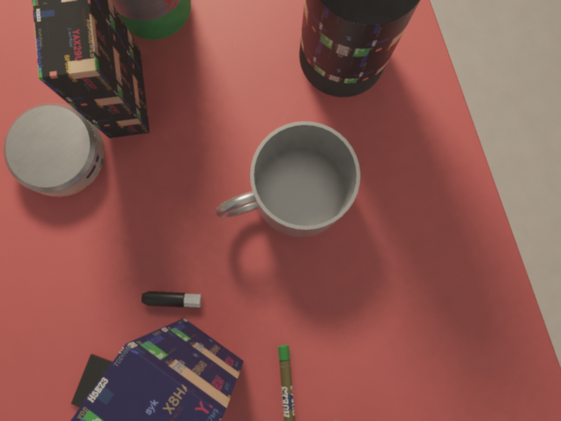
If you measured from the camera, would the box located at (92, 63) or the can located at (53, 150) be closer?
the box
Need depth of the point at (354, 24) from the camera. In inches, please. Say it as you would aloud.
fifteen inches
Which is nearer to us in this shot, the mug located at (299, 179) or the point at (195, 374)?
the point at (195, 374)
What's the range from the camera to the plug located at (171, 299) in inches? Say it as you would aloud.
twenty inches
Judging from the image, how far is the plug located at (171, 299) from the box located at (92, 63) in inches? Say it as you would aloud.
nine inches
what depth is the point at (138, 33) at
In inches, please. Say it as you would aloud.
twenty-one inches
